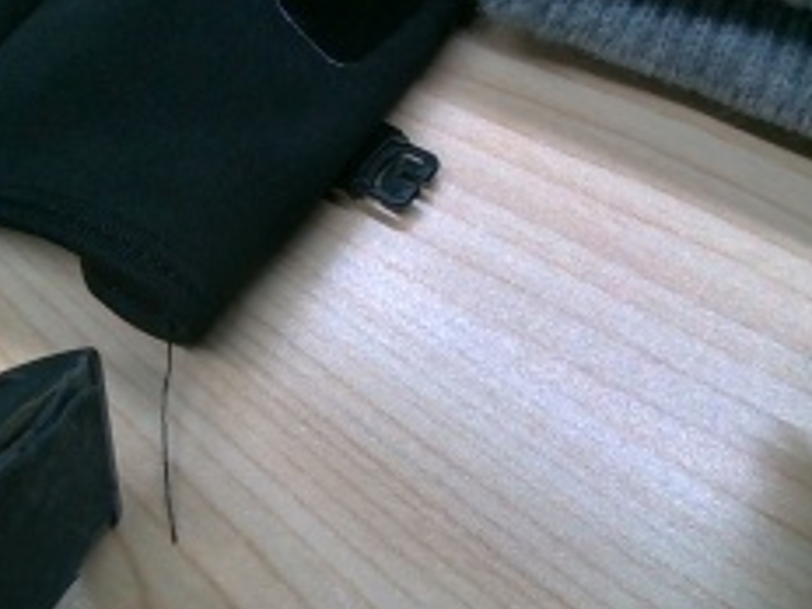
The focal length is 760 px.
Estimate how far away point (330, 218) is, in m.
0.116
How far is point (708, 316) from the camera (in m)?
0.109
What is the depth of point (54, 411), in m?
0.072
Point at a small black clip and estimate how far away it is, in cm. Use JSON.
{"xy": [393, 166], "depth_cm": 11.7}
